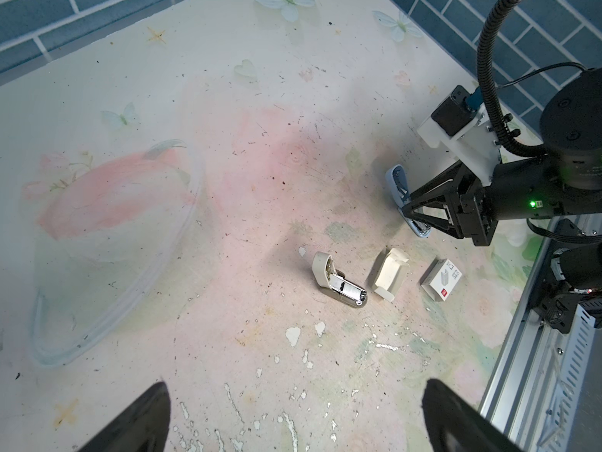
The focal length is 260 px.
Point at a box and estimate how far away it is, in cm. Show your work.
Position in the image: (444, 276)
Opposite edges: (430, 296), (453, 264)
Size in the image = √((453 - 430)² + (296 - 264)²) = 39 px
True size ≈ 5.7 cm
Depth = focal length × true size / size in the image = 260 × 5.7 / 39 = 38.0 cm
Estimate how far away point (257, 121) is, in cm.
39.0
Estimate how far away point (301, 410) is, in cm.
29.4
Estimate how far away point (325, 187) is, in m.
0.39
